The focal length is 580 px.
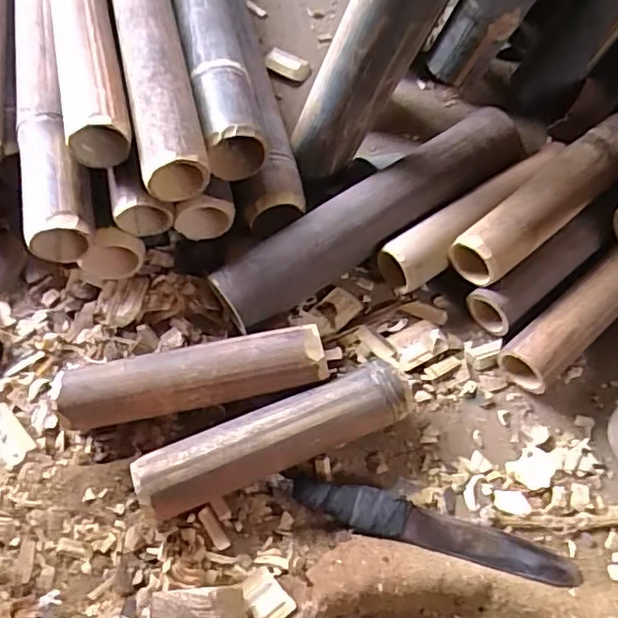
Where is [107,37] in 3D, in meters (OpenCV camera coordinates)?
(-0.186, -0.249, 0.555)

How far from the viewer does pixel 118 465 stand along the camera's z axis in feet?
1.686

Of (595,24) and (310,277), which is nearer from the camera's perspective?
(310,277)

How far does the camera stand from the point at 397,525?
1.619ft

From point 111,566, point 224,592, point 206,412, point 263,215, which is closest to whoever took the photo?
point 224,592

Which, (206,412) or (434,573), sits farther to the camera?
(206,412)

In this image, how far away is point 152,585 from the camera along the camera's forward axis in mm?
473

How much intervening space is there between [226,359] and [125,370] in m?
0.091

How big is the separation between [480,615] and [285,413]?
237 mm

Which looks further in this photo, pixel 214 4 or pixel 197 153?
pixel 214 4

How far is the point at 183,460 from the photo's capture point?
1.556 ft

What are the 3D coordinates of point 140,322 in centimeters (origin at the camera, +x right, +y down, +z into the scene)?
(-17.4, 1.5, 59.3)

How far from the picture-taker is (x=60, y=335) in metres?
0.584

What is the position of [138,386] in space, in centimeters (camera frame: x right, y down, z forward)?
(-15.0, 6.9, 50.2)

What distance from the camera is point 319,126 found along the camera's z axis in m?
0.601

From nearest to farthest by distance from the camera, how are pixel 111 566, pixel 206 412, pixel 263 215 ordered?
1. pixel 111 566
2. pixel 206 412
3. pixel 263 215

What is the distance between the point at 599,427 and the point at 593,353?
0.080 meters

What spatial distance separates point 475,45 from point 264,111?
0.266 metres

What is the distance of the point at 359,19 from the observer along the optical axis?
0.511 metres

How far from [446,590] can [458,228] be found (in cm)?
33.4

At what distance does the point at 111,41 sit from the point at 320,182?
9.55 inches

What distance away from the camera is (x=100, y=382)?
1.661ft

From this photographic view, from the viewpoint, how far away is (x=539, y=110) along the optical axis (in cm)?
71.4
